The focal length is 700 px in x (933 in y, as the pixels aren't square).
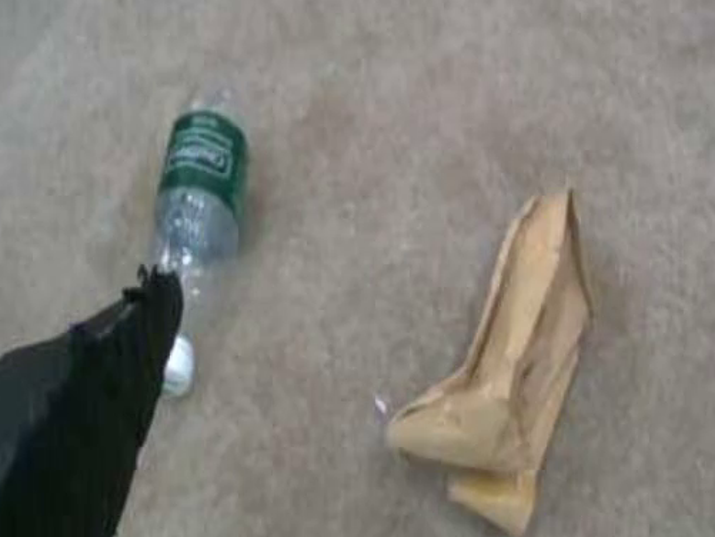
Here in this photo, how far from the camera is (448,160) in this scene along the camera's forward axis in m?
0.54

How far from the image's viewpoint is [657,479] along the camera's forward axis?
1.259 ft

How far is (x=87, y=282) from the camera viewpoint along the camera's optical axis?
517 mm

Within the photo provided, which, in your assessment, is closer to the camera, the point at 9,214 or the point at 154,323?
the point at 154,323

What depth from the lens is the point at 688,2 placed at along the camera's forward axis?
0.60 metres

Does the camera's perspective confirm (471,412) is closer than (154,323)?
No

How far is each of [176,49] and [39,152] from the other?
135 mm

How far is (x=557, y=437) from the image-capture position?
1.330ft

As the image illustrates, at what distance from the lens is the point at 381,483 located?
405 mm

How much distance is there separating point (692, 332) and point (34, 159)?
1.694 ft

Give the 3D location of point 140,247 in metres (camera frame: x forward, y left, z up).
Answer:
(0.527, 0.159, 0.011)

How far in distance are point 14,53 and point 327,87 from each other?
0.999 ft

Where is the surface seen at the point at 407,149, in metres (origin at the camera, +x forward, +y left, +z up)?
(0.547, -0.040, 0.070)

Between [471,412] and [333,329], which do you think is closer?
[471,412]

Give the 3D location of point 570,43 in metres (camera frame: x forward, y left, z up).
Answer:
(0.589, -0.183, 0.145)

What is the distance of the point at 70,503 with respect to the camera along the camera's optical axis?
8.8 cm

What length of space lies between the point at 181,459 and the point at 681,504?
295 mm

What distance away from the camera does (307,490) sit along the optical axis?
0.41 meters

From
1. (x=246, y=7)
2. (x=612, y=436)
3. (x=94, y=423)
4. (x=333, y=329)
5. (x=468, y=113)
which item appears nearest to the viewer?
(x=94, y=423)

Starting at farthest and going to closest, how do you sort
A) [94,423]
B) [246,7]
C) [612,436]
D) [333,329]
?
[246,7], [333,329], [612,436], [94,423]

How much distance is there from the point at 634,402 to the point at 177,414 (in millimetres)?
285

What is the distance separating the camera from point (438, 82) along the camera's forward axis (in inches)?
22.98

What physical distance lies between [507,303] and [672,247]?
0.534 ft
